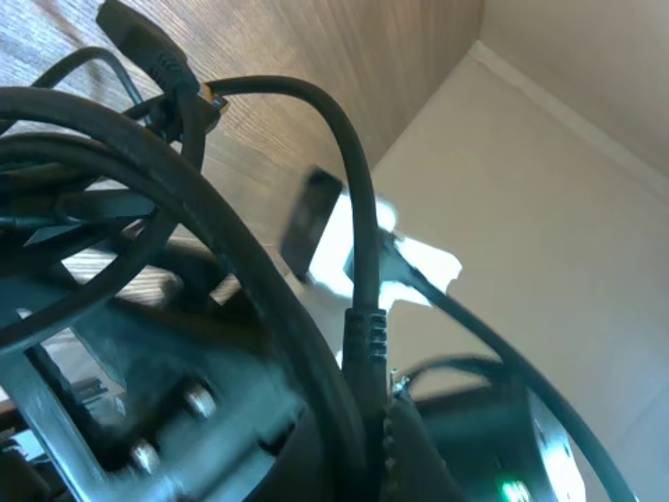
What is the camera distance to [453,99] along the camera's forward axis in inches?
32.21

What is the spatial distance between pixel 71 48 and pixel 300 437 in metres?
0.265

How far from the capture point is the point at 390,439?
0.071 meters

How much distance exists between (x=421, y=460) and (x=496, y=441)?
0.112 metres

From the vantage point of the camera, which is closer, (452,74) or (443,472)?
(443,472)

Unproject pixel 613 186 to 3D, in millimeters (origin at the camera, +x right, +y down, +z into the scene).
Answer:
(478, -111, 740)

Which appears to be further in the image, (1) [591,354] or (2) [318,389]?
(1) [591,354]

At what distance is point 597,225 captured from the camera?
747mm

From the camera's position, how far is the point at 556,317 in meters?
0.765

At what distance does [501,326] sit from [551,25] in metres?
0.486

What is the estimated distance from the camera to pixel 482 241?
0.801 meters

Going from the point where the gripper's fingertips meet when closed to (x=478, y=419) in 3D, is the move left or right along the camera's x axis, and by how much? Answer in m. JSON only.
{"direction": "right", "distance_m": 0.048}

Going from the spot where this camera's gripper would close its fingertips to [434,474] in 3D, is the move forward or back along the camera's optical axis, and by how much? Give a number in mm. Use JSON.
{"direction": "back", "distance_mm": 35}

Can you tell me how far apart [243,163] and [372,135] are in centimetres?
30.8

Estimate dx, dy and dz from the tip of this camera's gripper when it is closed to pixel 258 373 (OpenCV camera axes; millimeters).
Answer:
(-25, -1, 28)

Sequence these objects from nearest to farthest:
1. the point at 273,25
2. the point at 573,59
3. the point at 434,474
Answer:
1. the point at 434,474
2. the point at 273,25
3. the point at 573,59

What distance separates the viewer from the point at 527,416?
15.7 centimetres

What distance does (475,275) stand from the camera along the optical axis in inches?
31.64

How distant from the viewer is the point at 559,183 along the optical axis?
76.4 cm

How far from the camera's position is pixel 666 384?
0.722 meters

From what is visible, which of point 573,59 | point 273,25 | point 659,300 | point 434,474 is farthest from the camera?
point 659,300

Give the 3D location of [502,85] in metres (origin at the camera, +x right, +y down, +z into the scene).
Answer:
(0.302, -0.297, 0.793)

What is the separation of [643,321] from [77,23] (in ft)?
2.797

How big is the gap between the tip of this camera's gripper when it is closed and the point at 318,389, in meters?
0.024

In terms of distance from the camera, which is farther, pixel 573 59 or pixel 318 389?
pixel 573 59

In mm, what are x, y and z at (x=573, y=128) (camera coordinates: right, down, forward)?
(417, -213, 760)

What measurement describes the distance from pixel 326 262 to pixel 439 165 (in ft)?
2.333
